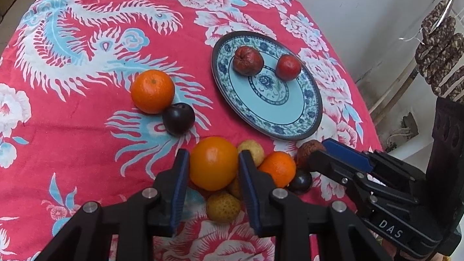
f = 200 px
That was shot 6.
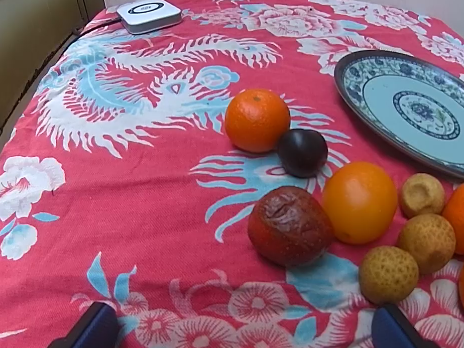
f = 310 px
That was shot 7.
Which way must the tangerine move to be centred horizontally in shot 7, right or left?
left
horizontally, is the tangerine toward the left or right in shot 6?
left
